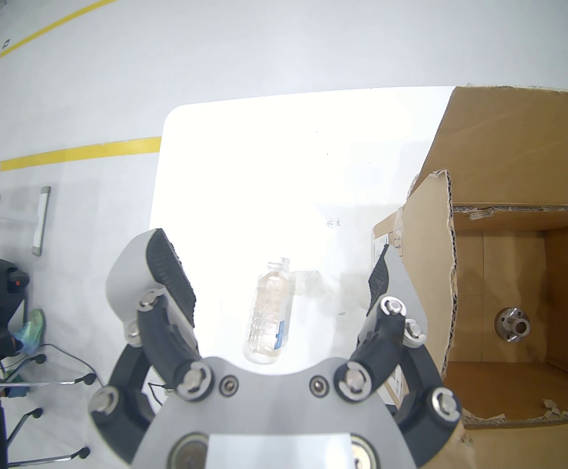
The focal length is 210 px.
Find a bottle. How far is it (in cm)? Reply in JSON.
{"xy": [268, 317], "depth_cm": 40.7}
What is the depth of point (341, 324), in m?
0.382
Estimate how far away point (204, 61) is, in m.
1.232
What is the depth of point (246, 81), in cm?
116.3
